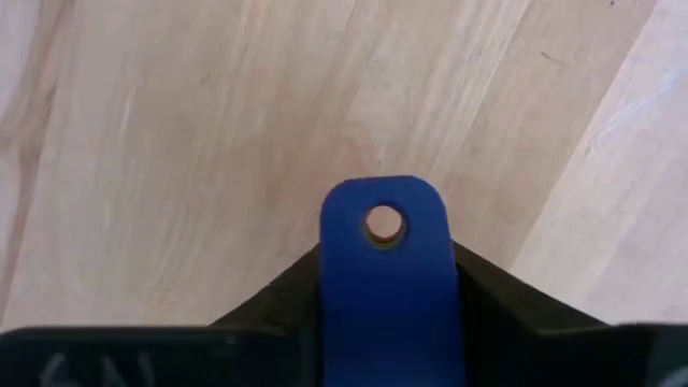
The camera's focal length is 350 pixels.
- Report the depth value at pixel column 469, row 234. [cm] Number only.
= 14.6
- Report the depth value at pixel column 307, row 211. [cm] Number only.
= 13.3
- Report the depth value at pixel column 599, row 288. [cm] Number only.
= 16.3
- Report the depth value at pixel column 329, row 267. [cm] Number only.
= 7.7
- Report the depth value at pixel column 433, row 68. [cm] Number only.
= 12.5
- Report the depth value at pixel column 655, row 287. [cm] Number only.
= 16.8
